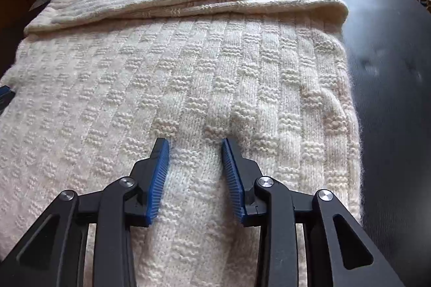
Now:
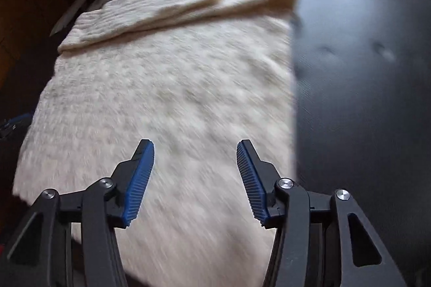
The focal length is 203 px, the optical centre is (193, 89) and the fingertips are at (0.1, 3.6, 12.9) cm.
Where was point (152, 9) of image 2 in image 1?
out of view
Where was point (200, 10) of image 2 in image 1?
[218, 2]
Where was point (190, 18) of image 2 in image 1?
[203, 11]
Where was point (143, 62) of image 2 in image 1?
[130, 60]
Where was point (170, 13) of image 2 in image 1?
[176, 0]
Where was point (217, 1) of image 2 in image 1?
out of view
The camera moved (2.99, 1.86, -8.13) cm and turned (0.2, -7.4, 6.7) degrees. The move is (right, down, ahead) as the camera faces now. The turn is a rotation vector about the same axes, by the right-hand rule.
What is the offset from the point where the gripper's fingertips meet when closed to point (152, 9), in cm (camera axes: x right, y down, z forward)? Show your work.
Same point in image 1: out of view, so can't triangulate
Depth by eye: about 32.2 cm
Right of the camera: about -7.0 cm
Down from the camera: about -13.7 cm
Offset = (right, down, depth) - fingertips = (-7.0, -13.7, 32.2) - (0.1, 3.6, 12.9) = (-7.1, -17.3, 19.3) cm
If I closed now, would that point be between the fingertips? no
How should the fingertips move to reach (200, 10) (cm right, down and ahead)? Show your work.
Same point in image 1: (218, 2)
Lens distortion: small
Without the rotation = (218, 2) rotated by (-0.2, 7.4, -6.7) degrees = (234, -3)
Parallax in x = 234 - 200 = 34 px
Pixels from centre = 234 - 193 = 41 px
Depth = (focal length * move right - pixels from centre * move ahead) / parallax = (203 * 2.99 - 41 * (-8.13)) / 34 = (606.97 - (-333.33)) / 34 = 940.3 / 34 = 27.7 cm
Right of the camera: about 0.9 cm
Down from the camera: about -11.4 cm
Offset = (right, down, depth) - fingertips = (0.9, -11.4, 27.7) - (0.1, 3.6, 12.9) = (0.8, -15.0, 14.8) cm
If I closed now, would that point be between the fingertips? no
